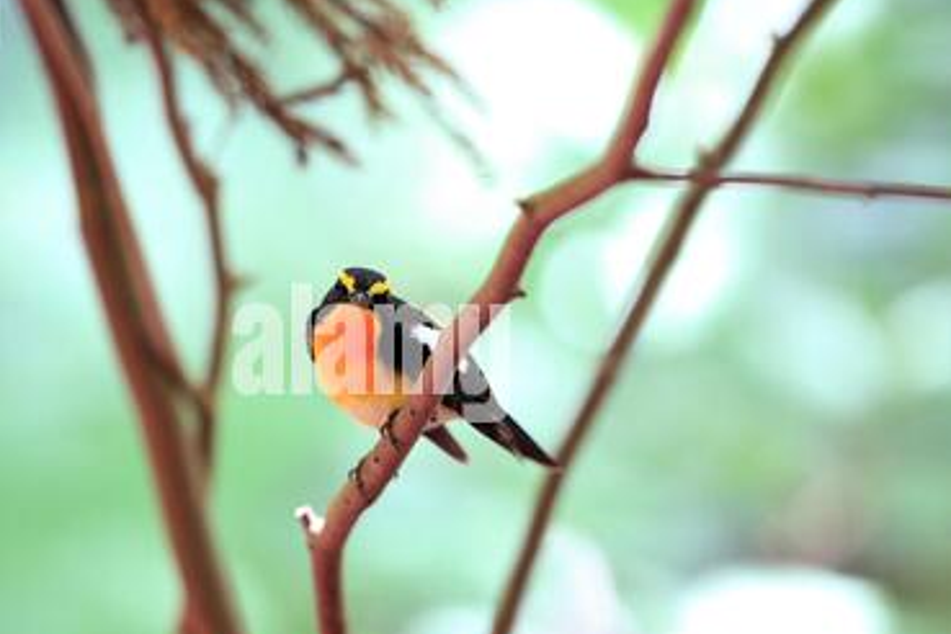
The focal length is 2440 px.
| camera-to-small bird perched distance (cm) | 92 |
